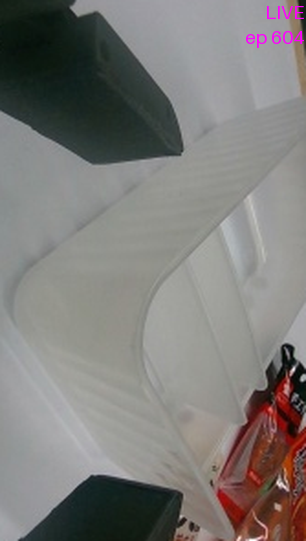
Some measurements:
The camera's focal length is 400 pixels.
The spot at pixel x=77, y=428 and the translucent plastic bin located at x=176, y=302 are 8.9 centimetres apart.
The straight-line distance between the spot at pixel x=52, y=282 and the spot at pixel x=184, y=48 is 19.3 centimetres.
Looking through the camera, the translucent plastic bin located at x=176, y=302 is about 19.3 centimetres away.
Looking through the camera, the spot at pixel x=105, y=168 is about 21.8 centimetres away.
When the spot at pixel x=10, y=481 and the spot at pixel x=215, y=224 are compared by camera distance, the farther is the spot at pixel x=10, y=481.
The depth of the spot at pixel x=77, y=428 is 21.0 centimetres.
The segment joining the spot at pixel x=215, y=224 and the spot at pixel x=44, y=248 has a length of 9.3 centimetres.
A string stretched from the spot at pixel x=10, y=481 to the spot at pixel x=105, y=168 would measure 16.5 centimetres.
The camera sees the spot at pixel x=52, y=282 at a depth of 15.4 centimetres.
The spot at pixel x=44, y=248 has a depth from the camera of 19.1 centimetres.
